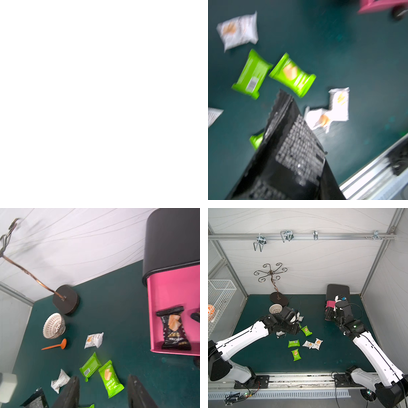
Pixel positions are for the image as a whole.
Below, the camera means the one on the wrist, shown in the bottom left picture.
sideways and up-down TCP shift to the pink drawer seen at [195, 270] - Right: 20 cm; up: 5 cm.
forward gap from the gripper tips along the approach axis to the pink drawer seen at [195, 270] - 20 cm.
